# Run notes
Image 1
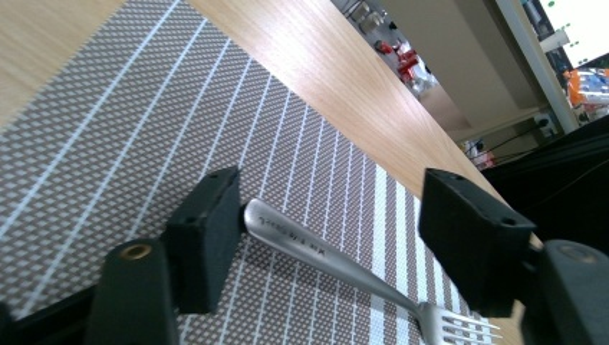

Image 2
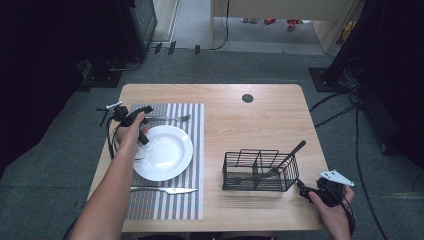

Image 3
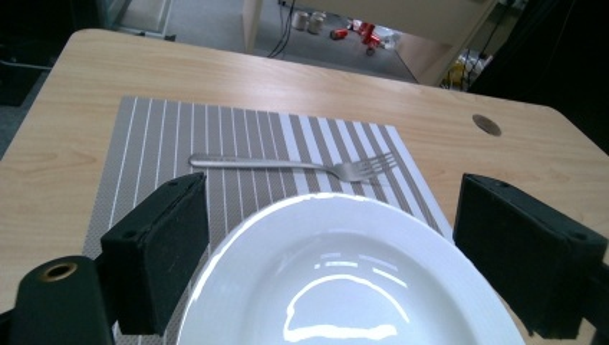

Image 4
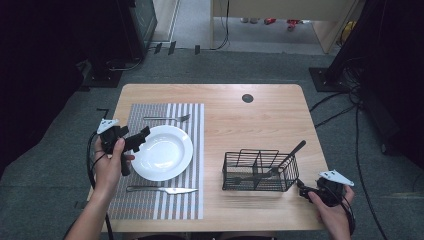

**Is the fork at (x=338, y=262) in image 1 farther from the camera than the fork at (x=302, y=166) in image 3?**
Nope

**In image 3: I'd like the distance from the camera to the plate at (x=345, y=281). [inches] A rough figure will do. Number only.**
9

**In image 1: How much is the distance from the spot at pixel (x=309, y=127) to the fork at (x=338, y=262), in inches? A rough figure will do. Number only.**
3

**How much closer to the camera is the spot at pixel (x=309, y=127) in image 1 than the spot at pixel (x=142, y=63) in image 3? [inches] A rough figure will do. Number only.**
7

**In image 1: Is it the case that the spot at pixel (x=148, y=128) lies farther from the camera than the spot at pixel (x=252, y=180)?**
Nope

